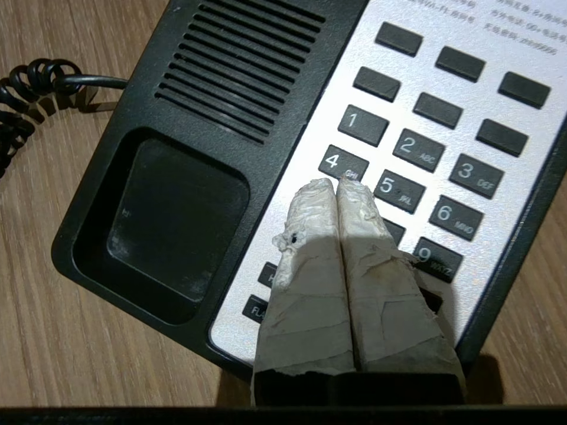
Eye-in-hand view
Distance from pixel (212, 317) to pixel (510, 231)? [centimetres]
10.0 centimeters.
What's the depth of pixel (312, 214) in this frame? [centimetres]
9.8 centimeters.
What is the depth value of pixel (510, 231)? [centimetres]
11.5 centimeters.
Where along the depth axis is pixel (212, 317), counting from the camera? [centimetres]
13.4 centimeters.
Pixel (176, 108) vs pixel (274, 369): how much deeper into the scene is the first? [centimetres]
7.2 centimeters.
I want to know how far pixel (159, 166) is from the camera. [centimetres]
14.8 centimeters.
